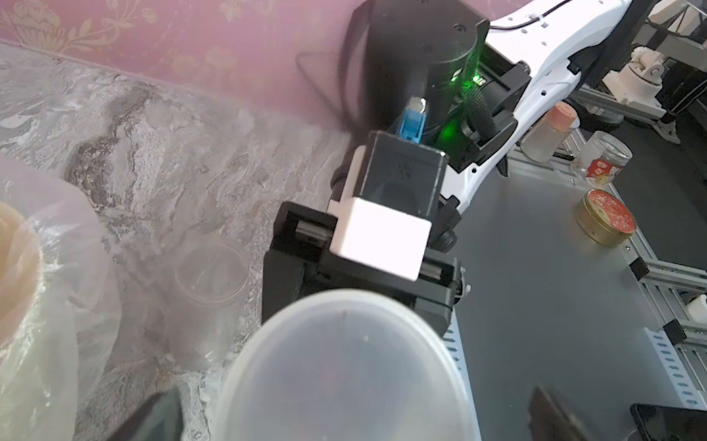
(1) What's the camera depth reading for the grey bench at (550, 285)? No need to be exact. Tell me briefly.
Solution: Close to 70 cm.
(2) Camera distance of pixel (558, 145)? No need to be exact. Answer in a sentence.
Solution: It's about 89 cm away.
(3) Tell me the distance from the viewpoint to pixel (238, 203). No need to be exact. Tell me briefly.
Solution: Roughly 59 cm.
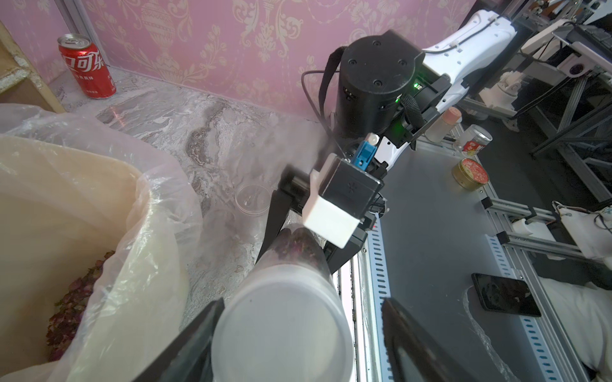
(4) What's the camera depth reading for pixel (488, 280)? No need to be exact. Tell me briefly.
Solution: Close to 53 cm.
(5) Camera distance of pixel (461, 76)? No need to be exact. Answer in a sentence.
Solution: It's about 30 cm away.
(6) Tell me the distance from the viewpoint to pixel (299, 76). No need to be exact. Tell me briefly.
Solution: Roughly 65 cm.
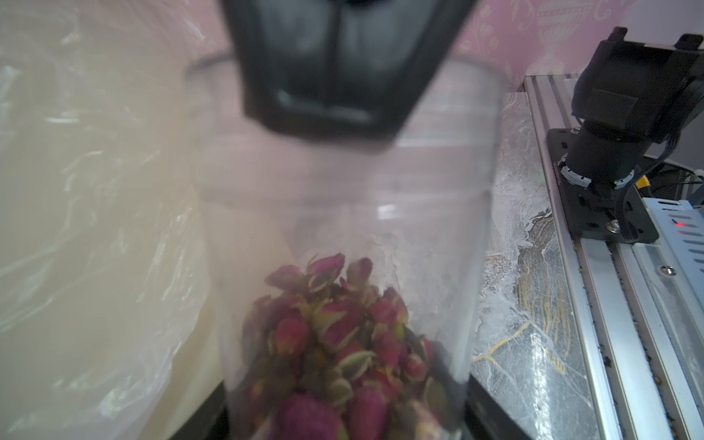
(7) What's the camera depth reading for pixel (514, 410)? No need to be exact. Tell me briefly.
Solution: Close to 19 cm.
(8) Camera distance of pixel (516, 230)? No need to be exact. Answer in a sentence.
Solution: It's about 29 cm away.
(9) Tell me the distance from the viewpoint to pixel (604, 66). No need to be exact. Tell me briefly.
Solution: Roughly 24 cm.
